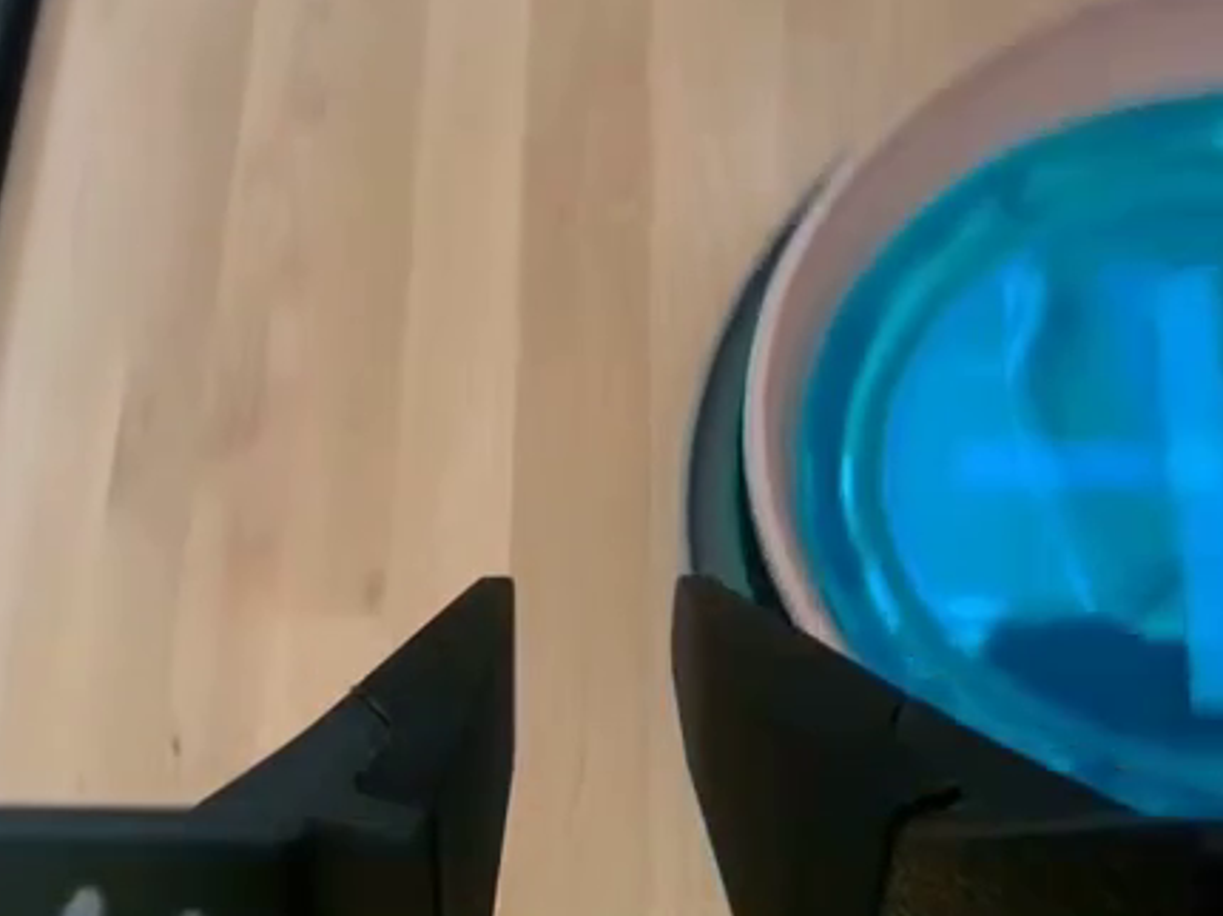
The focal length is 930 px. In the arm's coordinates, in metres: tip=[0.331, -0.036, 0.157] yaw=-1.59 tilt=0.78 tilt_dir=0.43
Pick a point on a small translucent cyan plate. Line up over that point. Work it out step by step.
Small translucent cyan plate: at (1130, 439)
Going straight down, the gripper lands at: (784, 727)
Error right in the image ≈ 0.086 m
Error up in the image ≈ 0.057 m
Image right, in the arm's axes = (cos(yaw), sin(yaw)) = (cos(-1.59), sin(-1.59)) = (-0.019, -1.000)
Image up, in the arm's axes = (-sin(yaw), cos(yaw)) = (1.000, -0.019)
Move = error right × image right + error up × image up = 0.086 × (-0.019, -1.000) + 0.057 × (1.000, -0.019) = (0.055, -0.087) m
Goal = tip + move = (0.331, -0.036) + (0.055, -0.087) = (0.386, -0.123) m
Length of the move = √(0.055² + (-0.087)²) = 0.103 m
Lined up already (within 0.02 m)? 0.103 ≥ 0.02, so no
